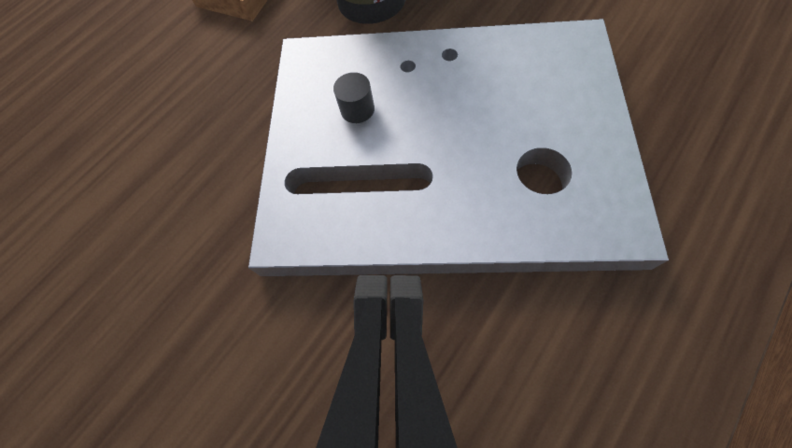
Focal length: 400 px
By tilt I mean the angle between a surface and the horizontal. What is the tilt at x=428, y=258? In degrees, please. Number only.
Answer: 1
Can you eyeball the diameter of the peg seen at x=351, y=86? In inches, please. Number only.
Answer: 0.8
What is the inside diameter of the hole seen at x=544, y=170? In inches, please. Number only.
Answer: 1.1
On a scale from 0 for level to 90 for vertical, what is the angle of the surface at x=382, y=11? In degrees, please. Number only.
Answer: 90
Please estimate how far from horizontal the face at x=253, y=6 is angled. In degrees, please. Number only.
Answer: 90
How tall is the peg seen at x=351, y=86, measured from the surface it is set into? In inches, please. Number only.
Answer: 0.7
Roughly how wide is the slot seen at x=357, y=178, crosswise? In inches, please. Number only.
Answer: 0.6
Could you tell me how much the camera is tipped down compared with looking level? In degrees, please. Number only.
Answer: 67
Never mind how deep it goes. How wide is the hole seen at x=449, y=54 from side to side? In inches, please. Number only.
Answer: 0.4
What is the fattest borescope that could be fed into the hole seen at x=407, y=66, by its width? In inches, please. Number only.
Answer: 0.4
